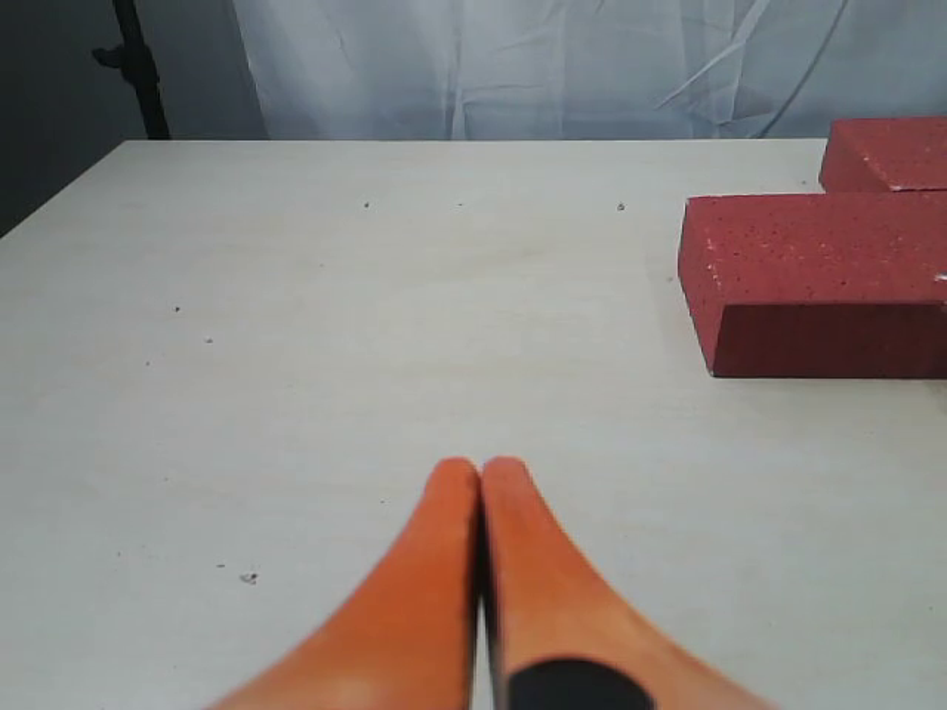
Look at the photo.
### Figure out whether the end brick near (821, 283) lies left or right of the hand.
I'm going with right.

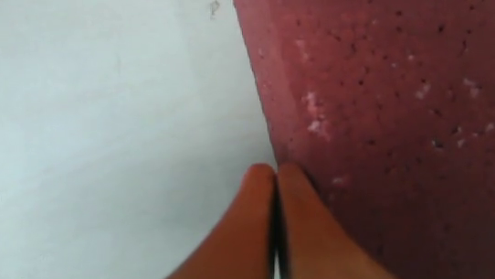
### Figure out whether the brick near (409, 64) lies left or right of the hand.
I'm going with right.

